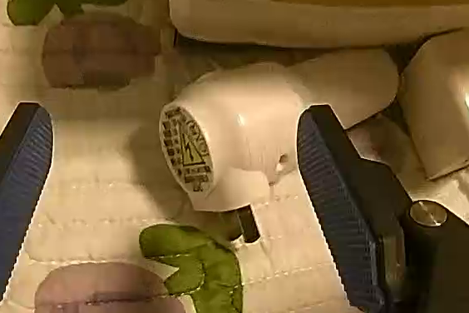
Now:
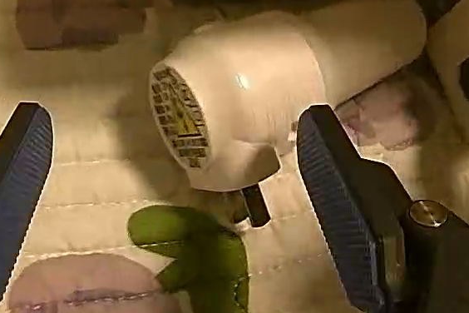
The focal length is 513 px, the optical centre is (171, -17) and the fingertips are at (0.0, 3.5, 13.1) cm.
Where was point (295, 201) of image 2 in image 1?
[281, 223]
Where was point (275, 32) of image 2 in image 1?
[268, 79]
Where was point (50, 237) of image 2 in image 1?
[71, 247]
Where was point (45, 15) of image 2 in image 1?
[67, 57]
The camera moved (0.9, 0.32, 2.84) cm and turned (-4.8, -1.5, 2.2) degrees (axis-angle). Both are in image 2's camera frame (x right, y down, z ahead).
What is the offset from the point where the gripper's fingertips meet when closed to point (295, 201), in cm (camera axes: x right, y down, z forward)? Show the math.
In image 1: (281, 223)
Lens distortion: too large to triangulate
Depth by eye ≈ 14.8 cm
Right of the camera ≈ 3.9 cm
Down from the camera ≈ 6.8 cm
From the fingertips = (right, down, depth) - fingertips = (3.9, 6.8, 14.8) - (0.0, 3.5, 13.1) = (3.9, 3.3, 1.7) cm
Between the fingers? no
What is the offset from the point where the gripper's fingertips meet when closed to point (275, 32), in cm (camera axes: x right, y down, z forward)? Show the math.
In image 1: (268, 79)
Lens distortion: small
Without the rotation = (268, 79) rotated by (4.8, 1.5, -2.2) degrees = (284, 31)
Shift in x = 284 - 275 = 9 px, too small to triangulate
Depth by eye ≈ 14.3 cm
Right of the camera = (x - centre x) * depth / focal length = (275 - 171) * 14.3 / 513 = 2.9 cm
Down from the camera = (y - centre y) * depth / focal length = (32 - (-17)) * 14.3 / 513 = 1.4 cm
From the fingertips = (right, down, depth) - fingertips = (2.9, 1.4, 14.3) - (0.0, 3.5, 13.1) = (2.9, -2.1, 1.2) cm
Between the fingers? no
